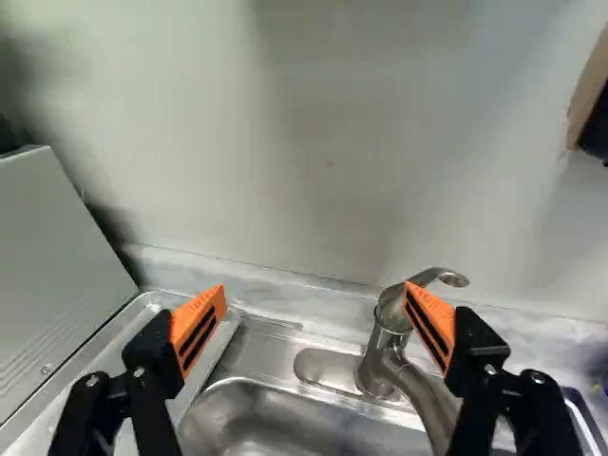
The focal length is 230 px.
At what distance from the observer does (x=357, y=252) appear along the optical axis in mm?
360

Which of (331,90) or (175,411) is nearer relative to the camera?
(331,90)

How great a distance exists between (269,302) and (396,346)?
0.838 feet

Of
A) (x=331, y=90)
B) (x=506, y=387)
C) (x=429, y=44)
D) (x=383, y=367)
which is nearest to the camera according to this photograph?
(x=506, y=387)

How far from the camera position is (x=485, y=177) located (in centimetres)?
25.6

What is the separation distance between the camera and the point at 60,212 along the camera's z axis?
31.9 centimetres

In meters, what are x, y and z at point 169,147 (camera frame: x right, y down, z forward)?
(-0.213, -0.135, 0.334)

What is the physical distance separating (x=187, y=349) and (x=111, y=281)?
1.332 ft

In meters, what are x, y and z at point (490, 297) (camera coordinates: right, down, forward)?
(0.276, 0.093, 0.348)

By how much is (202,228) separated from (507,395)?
1.429 feet

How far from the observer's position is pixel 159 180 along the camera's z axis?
37.3cm

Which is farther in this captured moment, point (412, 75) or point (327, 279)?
point (327, 279)

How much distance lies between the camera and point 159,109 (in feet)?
0.995

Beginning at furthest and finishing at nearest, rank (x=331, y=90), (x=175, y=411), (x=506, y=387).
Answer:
1. (x=175, y=411)
2. (x=331, y=90)
3. (x=506, y=387)

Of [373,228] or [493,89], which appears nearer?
[493,89]

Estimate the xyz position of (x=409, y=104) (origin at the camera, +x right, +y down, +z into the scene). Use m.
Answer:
(0.102, -0.141, 0.235)

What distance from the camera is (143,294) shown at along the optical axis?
1.535 ft

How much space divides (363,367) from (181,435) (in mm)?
274

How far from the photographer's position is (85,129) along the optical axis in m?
0.350

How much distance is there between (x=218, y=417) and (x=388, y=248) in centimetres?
39.6

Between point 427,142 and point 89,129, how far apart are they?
497 mm

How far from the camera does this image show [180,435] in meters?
0.308

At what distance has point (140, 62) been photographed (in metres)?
0.273
